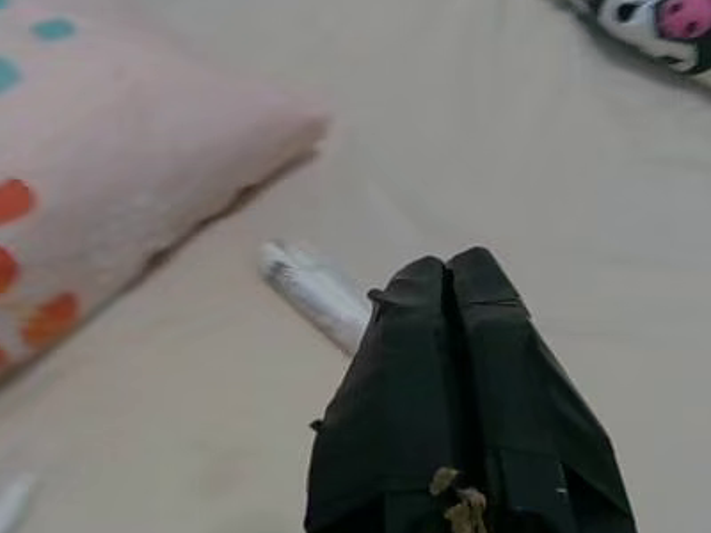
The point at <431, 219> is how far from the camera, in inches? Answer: Approximately 19.4 inches.
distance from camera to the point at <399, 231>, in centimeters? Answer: Approximately 48.5 centimeters.
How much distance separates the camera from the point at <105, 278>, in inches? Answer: Approximately 16.2 inches.
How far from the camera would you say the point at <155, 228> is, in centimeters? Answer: Approximately 41.7 centimeters.
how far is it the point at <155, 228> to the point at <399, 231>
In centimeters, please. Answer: Approximately 15.8 centimeters.
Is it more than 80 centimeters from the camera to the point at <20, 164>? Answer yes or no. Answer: No.
